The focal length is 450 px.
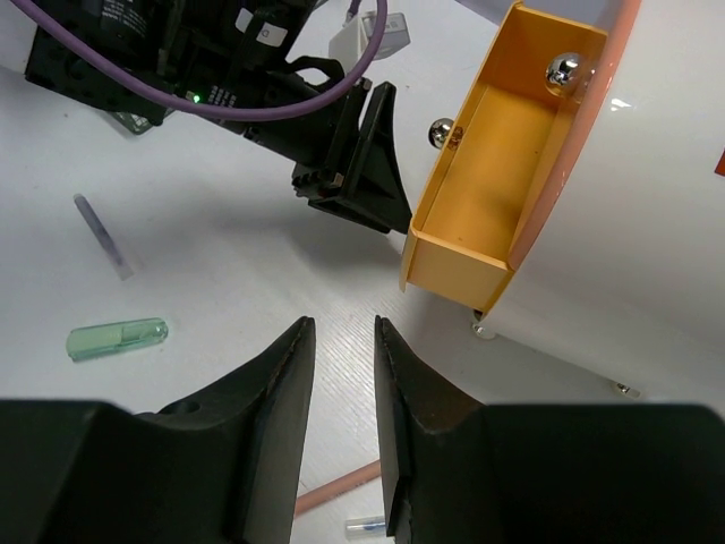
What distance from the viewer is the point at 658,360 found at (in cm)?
24.5

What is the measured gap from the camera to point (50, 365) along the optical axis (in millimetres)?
392

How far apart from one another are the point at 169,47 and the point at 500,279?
23.1 cm

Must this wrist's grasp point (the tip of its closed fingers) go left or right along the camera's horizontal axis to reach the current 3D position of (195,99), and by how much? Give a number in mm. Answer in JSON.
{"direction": "left", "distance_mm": 100}

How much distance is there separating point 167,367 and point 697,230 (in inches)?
15.29

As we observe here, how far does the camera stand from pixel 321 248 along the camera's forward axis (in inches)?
17.31

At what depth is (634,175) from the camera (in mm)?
192

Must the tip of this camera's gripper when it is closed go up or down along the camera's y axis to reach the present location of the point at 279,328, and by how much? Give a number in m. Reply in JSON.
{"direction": "down", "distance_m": 0.028}

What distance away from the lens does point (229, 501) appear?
6.2 centimetres

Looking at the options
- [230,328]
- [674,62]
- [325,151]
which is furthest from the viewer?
[230,328]

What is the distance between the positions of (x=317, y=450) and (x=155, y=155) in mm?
365

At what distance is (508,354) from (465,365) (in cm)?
4.0

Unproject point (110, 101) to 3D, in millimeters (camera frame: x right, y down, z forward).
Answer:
(-160, -112, 277)

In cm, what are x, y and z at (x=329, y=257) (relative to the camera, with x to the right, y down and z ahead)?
(-3.3, -2.0, 43.5)

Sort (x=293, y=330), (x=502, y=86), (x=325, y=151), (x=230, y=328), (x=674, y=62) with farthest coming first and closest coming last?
1. (x=230, y=328)
2. (x=502, y=86)
3. (x=325, y=151)
4. (x=674, y=62)
5. (x=293, y=330)

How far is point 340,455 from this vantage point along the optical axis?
357 millimetres

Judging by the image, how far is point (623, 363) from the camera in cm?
26.5

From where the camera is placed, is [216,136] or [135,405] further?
[216,136]

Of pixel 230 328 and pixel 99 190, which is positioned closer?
pixel 230 328

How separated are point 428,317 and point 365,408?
0.100 m

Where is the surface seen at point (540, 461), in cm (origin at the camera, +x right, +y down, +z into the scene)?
(1.3, 1.3, 3.1)

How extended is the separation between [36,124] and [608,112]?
60.1cm

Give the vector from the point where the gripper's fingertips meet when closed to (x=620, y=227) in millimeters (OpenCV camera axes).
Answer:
(123, -40, 50)

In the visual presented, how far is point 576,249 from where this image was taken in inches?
8.32

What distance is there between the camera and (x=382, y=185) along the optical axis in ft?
1.175

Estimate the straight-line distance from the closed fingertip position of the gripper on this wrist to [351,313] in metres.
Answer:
0.261

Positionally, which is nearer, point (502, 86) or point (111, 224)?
point (502, 86)
